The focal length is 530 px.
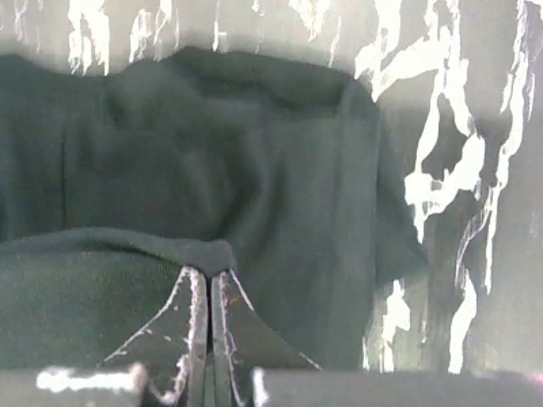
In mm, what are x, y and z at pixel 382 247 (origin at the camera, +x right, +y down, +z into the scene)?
(62, 25, 308)

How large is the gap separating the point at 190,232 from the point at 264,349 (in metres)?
0.214

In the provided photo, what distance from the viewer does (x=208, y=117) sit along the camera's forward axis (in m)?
0.302

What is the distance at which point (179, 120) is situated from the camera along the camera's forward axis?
30.3 centimetres

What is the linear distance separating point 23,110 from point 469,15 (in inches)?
10.26

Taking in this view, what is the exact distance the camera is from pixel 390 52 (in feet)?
1.022

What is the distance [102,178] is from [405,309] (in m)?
0.191

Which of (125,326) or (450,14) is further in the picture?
(450,14)

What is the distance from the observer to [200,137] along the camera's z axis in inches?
11.92

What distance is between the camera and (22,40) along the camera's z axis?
31.0 centimetres

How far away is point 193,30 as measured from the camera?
0.310 m

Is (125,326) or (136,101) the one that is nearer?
(125,326)

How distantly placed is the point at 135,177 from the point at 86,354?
5.79 inches

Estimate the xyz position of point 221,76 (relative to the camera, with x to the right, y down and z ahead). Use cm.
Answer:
(-2.9, -7.4, 31.0)

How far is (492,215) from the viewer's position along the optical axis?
1.029 ft

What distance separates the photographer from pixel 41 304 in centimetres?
16.6

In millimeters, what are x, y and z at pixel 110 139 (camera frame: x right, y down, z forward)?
(-93, -37, 301)

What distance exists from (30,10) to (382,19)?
0.685 ft

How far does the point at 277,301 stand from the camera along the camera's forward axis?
297mm

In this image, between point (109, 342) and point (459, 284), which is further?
point (459, 284)

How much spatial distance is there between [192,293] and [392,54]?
236 millimetres
